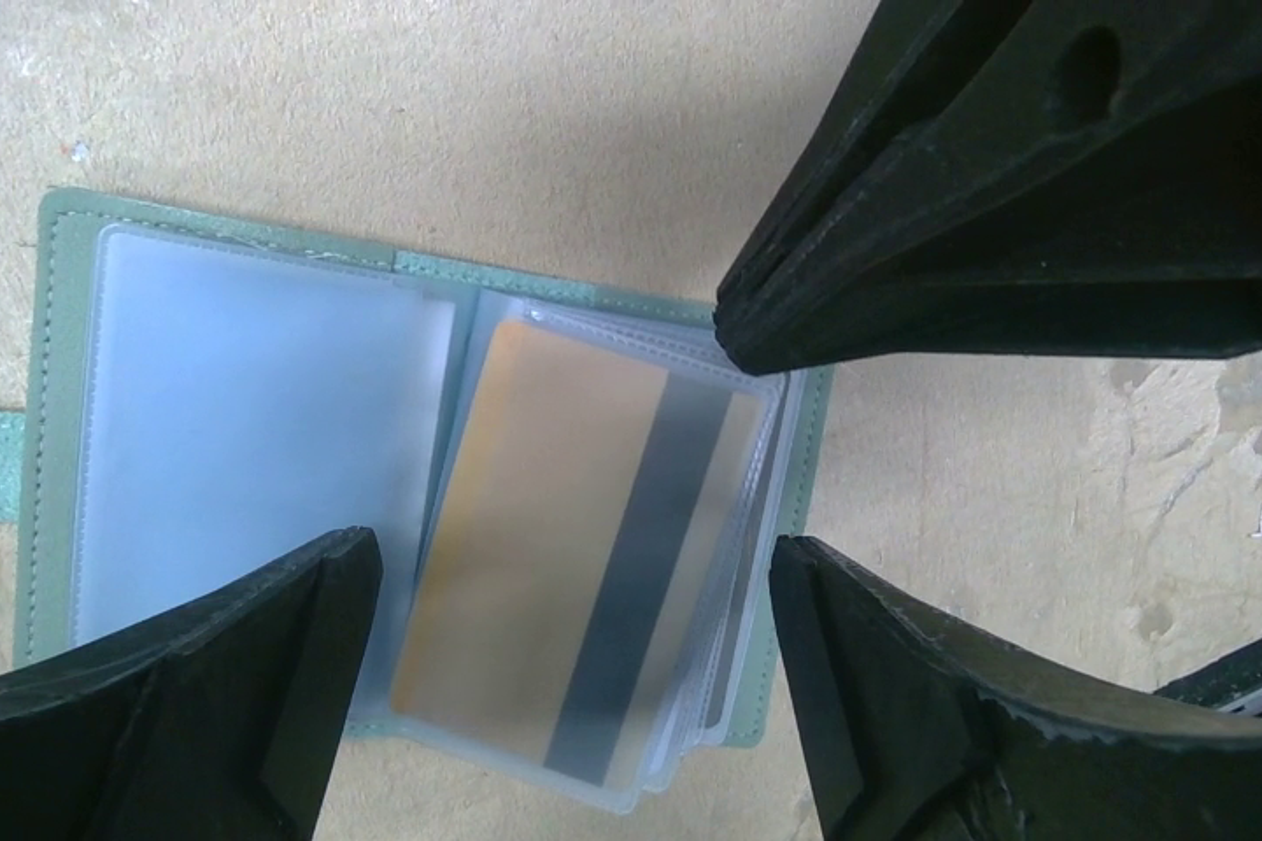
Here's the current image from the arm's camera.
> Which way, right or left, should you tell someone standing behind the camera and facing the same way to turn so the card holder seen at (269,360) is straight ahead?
left
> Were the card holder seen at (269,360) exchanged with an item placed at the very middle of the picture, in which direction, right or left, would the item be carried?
left
